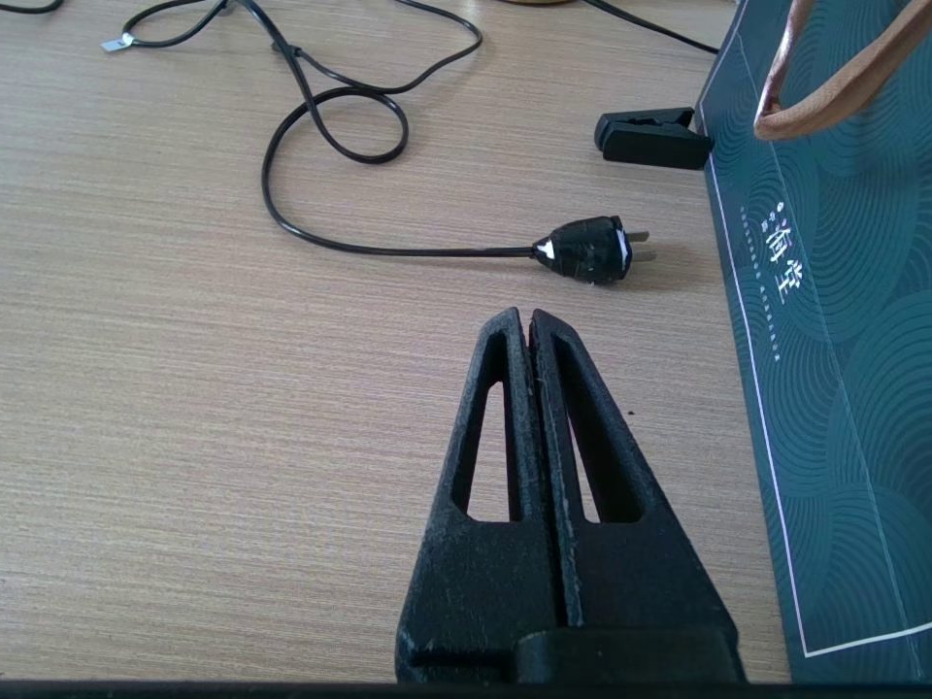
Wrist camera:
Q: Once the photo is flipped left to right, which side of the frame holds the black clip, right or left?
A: left
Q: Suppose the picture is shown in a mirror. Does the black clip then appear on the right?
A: no
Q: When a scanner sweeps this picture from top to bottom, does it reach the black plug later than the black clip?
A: yes
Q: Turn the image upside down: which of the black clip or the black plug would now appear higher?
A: the black plug
